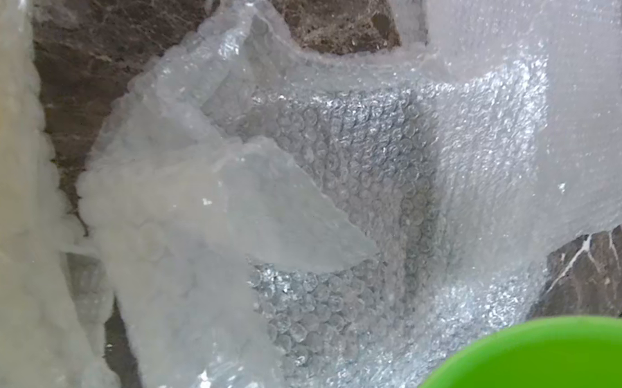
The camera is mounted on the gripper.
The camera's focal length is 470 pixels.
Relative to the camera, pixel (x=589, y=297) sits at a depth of 48.3 centimetres.
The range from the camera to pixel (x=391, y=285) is 30.8 centimetres.
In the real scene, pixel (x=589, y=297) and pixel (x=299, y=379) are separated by 38.2 centimetres, point to point.
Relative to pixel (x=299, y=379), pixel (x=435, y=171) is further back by 7.1 centimetres.
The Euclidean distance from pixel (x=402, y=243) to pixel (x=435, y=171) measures 5.8 centimetres.
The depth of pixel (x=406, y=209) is 31.8 centimetres.
